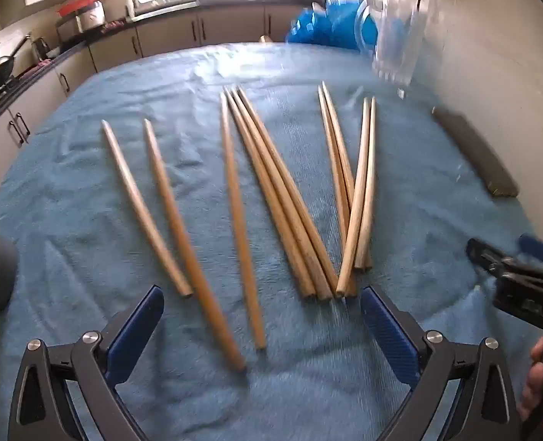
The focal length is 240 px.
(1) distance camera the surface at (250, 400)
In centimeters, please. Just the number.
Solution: 8.9
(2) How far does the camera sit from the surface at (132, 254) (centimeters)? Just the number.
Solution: 12.9
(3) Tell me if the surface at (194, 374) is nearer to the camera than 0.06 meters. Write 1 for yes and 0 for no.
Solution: 0
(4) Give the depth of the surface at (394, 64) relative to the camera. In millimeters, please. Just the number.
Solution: 300
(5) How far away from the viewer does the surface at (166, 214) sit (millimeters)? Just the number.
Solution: 147
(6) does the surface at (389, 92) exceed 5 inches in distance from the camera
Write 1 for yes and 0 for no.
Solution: 1
